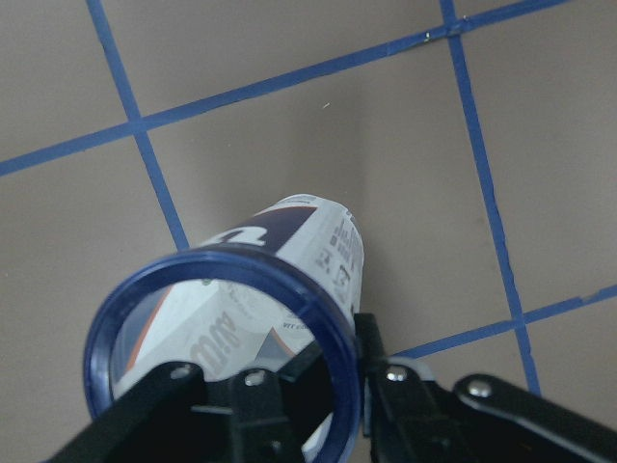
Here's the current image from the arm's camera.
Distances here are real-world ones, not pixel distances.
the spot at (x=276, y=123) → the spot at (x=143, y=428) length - 0.271 m
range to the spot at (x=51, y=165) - 0.332 m
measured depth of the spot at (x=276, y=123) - 0.334 m
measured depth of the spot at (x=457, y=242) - 0.356 m
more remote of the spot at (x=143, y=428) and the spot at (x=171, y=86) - the spot at (x=171, y=86)
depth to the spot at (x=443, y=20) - 0.327 m
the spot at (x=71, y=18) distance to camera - 0.316 m
